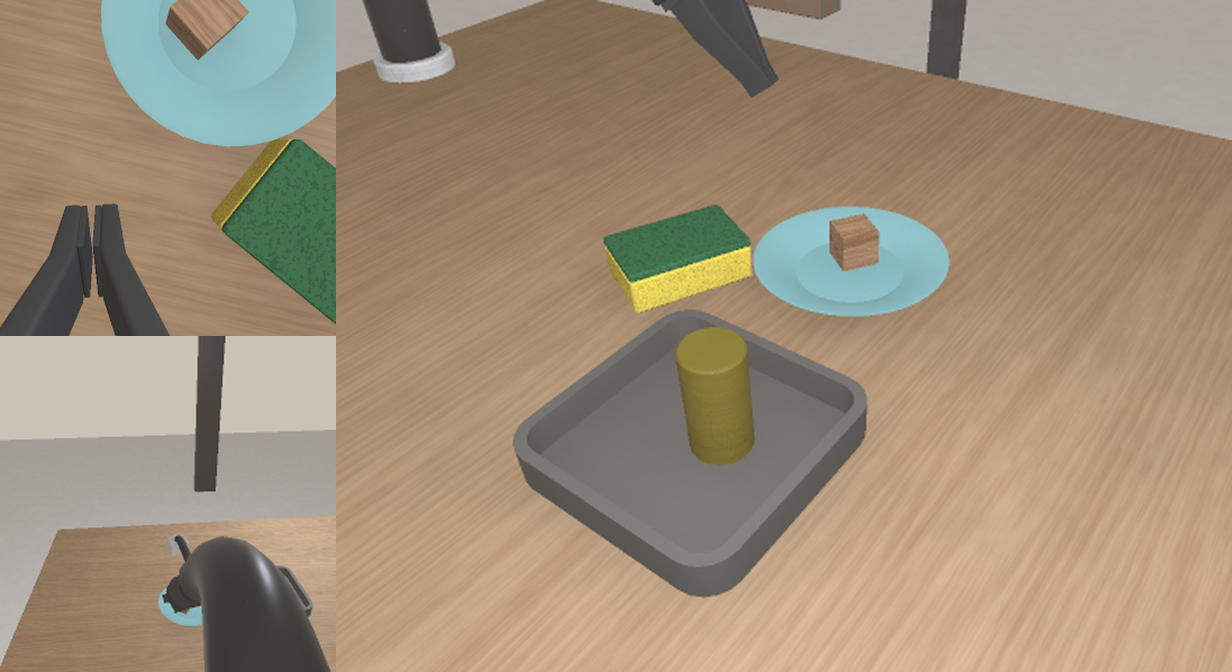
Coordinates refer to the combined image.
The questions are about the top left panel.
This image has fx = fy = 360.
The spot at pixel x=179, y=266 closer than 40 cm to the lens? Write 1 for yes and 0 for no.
1
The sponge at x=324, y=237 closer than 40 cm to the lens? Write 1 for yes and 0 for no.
1
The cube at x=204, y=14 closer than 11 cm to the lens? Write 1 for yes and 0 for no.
0
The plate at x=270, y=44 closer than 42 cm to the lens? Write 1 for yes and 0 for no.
1
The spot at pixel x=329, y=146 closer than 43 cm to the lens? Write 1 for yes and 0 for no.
1
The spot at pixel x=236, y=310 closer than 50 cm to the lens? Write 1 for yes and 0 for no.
1
